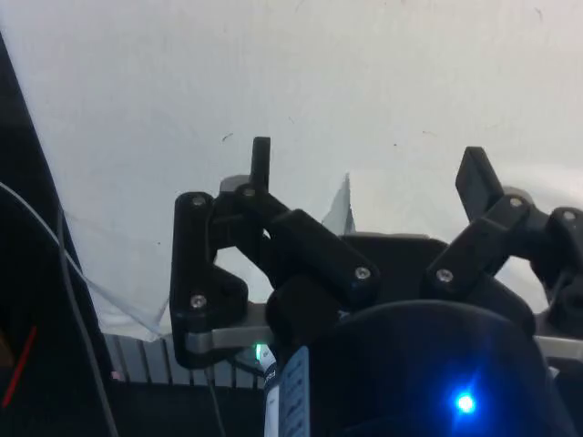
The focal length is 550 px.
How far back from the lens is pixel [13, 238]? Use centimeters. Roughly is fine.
108 cm

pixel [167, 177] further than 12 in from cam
yes

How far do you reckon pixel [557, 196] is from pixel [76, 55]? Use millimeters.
585 mm

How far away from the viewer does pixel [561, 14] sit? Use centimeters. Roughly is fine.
53 cm

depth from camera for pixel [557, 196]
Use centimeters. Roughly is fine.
69 cm

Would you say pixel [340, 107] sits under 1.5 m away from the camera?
yes

